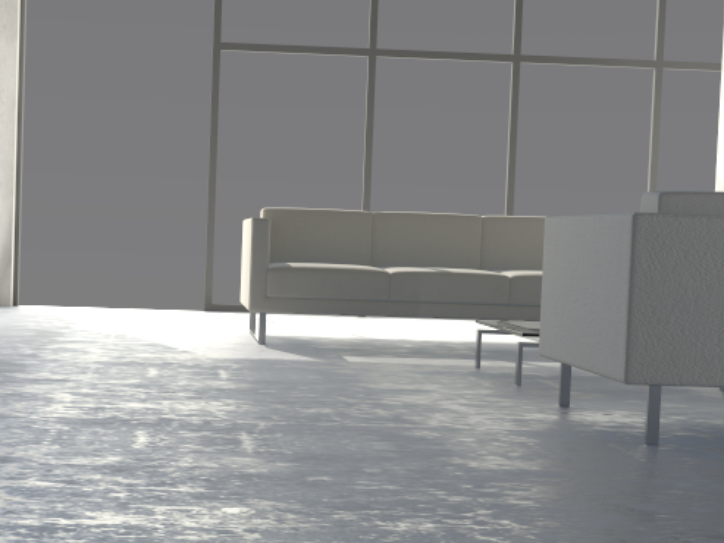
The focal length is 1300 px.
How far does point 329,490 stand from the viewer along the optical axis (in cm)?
258

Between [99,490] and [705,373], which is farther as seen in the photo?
[705,373]

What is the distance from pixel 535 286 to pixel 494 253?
0.63m

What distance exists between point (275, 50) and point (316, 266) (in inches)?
113

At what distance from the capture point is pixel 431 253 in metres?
6.76

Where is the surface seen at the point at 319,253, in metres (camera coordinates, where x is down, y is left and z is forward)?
(-0.09, 0.22, 6.68)

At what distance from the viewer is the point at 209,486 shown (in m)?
2.55

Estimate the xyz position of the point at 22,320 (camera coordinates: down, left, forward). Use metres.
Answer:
(0.27, 1.86, 6.99)

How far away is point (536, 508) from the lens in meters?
2.51

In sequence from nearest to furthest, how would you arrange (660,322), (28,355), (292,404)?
(660,322) < (292,404) < (28,355)

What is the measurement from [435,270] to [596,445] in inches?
113

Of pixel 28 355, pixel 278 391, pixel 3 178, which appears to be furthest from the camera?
pixel 3 178

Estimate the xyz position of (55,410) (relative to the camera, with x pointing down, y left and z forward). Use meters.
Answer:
(0.38, 0.85, 3.54)

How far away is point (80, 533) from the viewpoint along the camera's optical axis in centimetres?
210

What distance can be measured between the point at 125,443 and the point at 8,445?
275 mm

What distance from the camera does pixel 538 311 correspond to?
6.24 meters

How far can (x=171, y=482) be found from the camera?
8.47ft

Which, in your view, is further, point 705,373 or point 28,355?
point 28,355

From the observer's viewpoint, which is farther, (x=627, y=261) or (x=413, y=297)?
(x=413, y=297)

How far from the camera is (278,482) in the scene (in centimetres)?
264

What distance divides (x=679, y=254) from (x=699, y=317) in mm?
170

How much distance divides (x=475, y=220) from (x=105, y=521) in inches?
188

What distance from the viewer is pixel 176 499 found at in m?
2.41
